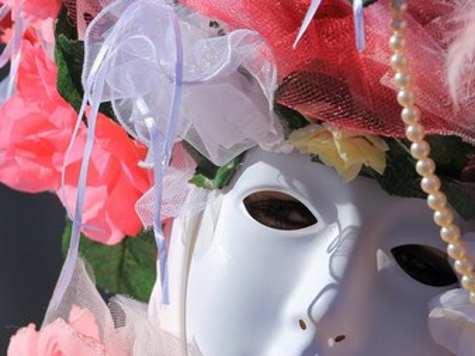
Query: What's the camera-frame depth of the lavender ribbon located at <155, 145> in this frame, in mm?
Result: about 833 mm
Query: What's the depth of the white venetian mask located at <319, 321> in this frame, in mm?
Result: about 869 mm
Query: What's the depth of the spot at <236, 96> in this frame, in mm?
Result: about 847 mm
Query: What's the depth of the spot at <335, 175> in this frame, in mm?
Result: about 876 mm
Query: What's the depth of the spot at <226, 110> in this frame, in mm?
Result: about 849 mm
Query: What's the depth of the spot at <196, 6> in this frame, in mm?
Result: about 832 mm
